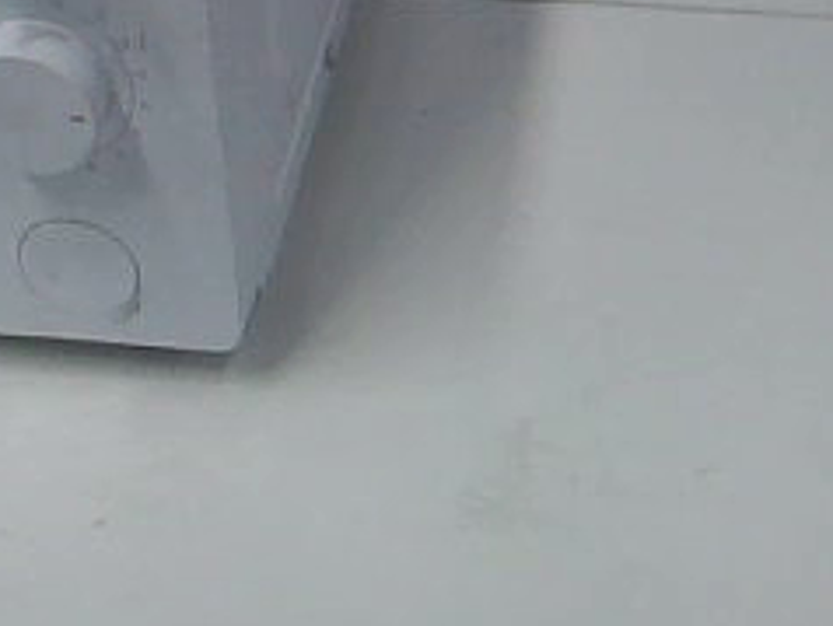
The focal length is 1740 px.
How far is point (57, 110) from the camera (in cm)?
45.5
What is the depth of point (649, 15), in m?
0.681
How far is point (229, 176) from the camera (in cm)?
48.5
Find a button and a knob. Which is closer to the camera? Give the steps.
Button: pixel (82, 267), depth: about 51.2 cm
Knob: pixel (33, 78), depth: about 44.9 cm
Compare the depths: 44.9 < 51.2
Closer to the camera: knob
